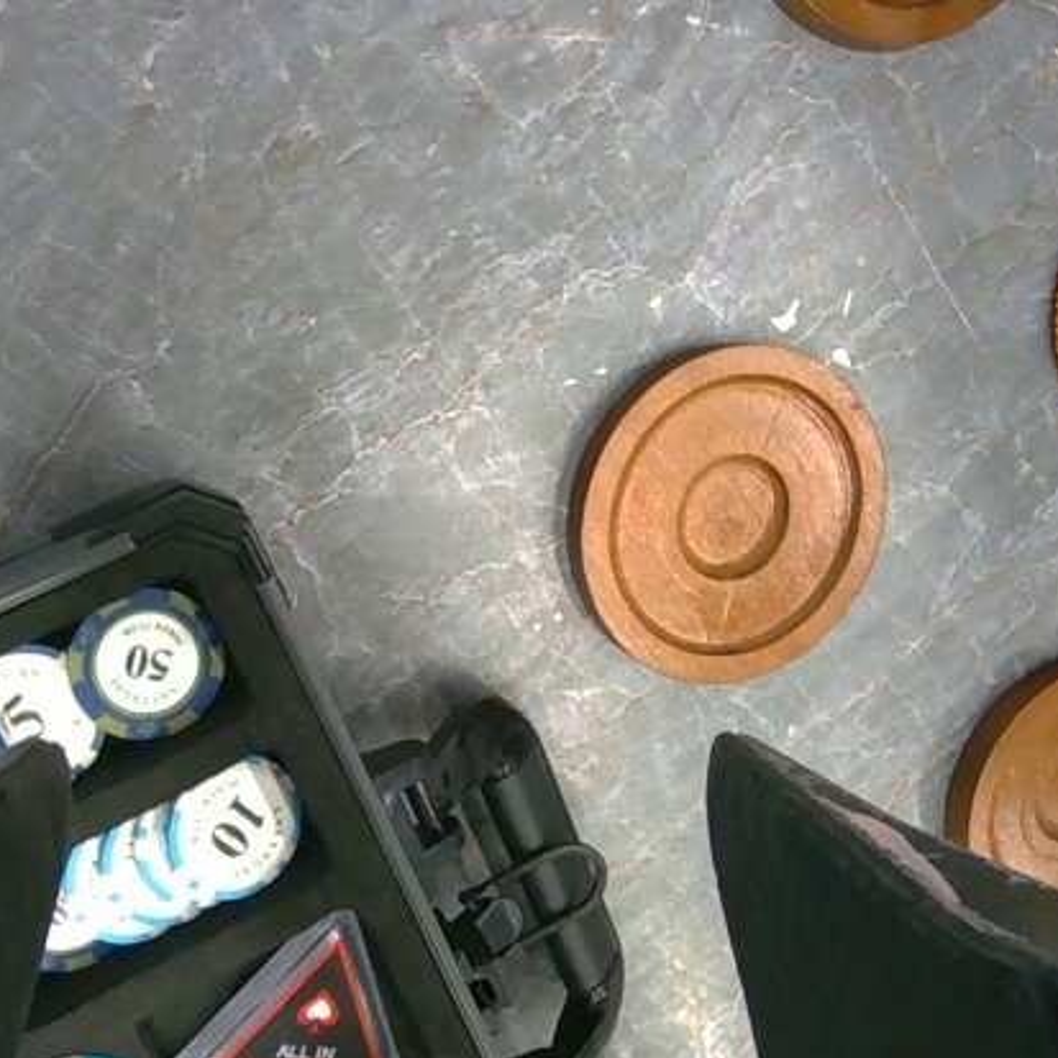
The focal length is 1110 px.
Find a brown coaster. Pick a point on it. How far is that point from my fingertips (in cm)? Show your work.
Where the fingertips would meet: at (382, 757), depth ≈ 14.9 cm
Brown coaster: at (728, 505), depth ≈ 35.4 cm
Forward = object depth − fingertip depth = 35.4 − 14.9 = 20.5 cm
Right of the fingertips ≈ 10.8 cm
Down from the fingertips ≈ -5.4 cm
Straight-line distance = √(forward² + right² + down²) = √(20.5² + 10.8² + (-5.4)²) = 23.8 cm
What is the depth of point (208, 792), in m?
0.292
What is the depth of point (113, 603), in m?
0.277
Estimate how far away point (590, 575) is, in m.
0.343
